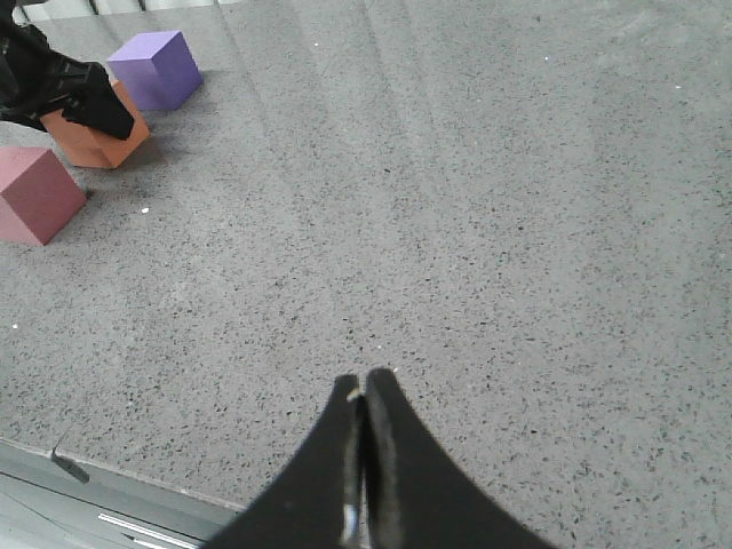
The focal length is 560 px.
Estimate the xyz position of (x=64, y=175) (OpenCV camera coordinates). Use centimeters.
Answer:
(-25.7, -7.4, 49.1)

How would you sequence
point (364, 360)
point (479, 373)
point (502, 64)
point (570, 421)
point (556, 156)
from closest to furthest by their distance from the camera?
1. point (570, 421)
2. point (479, 373)
3. point (364, 360)
4. point (556, 156)
5. point (502, 64)

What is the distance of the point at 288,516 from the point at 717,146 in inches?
16.65

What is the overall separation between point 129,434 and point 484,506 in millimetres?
310

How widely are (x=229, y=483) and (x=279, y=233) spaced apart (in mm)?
190

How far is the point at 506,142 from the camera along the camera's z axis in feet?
1.46

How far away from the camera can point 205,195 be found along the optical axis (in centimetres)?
48.6

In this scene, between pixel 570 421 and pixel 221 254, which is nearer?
pixel 570 421

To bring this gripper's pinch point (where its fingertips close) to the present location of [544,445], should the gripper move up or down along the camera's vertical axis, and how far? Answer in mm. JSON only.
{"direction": "down", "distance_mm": 57}

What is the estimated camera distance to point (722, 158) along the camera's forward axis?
0.38 meters

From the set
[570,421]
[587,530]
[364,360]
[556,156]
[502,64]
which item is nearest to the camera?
[587,530]

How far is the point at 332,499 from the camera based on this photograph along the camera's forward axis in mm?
70

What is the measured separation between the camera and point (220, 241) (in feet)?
1.43

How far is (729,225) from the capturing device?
34.0 cm

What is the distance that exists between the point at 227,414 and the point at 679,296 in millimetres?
263

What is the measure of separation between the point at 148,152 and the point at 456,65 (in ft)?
1.02

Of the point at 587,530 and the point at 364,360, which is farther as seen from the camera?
the point at 364,360

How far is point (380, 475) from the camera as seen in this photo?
0.08 metres

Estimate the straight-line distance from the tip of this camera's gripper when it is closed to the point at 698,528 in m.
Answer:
0.20

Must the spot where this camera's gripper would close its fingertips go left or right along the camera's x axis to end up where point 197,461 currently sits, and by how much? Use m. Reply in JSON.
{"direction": "left", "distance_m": 0.093}

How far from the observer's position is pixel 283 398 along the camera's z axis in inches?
12.81

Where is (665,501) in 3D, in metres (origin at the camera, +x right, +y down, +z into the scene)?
(0.131, 0.104, 0.245)

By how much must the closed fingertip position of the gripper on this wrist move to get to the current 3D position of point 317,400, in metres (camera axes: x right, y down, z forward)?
(-0.028, 0.047, 0.203)

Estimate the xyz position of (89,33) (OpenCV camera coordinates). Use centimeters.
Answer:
(-40.2, -33.6, 83.9)

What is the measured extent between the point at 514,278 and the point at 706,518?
0.16 metres

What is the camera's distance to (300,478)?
0.08 meters

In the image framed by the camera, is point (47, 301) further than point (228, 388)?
Yes
